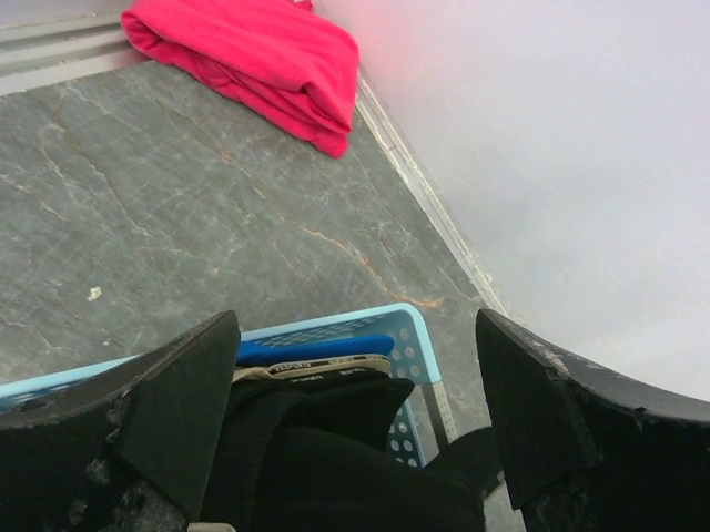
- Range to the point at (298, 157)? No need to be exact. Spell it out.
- four hundred twenty-four millimetres
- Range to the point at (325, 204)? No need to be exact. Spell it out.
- four hundred twenty-six millimetres
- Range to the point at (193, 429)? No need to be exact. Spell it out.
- one hundred eight millimetres
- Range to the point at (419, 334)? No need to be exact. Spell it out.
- three hundred thirty-five millimetres
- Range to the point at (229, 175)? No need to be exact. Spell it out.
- three hundred seventy-six millimetres
